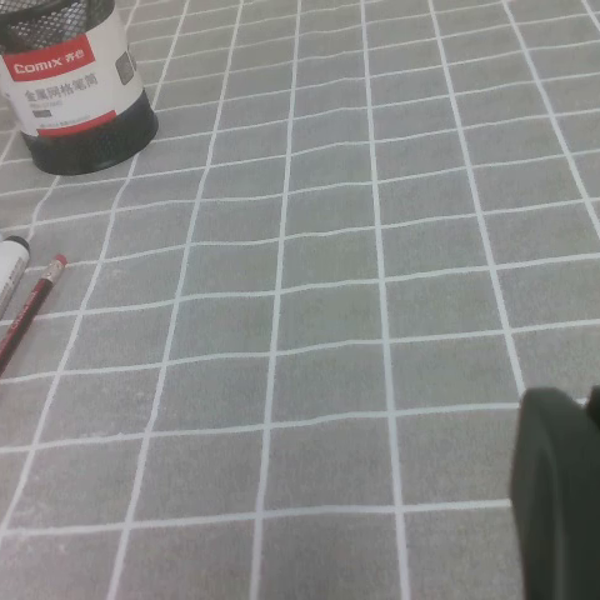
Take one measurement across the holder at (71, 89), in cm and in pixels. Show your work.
Real size: about 7.7 cm
Opposite edges: (3, 94), (128, 49)
Apparent size = sqrt((128 - 3)^2 + (94 - 49)^2) = 133 px
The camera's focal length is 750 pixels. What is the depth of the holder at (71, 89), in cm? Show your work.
Depth = focal length * real size / apparent size = 750 * 7.7 / 133 = 43.4 cm
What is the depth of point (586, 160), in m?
0.381
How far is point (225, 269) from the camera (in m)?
0.373
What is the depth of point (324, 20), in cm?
57.3
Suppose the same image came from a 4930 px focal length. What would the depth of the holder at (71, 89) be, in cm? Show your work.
Depth = focal length * real size / apparent size = 4930 * 7.7 / 133 = 285.4 cm
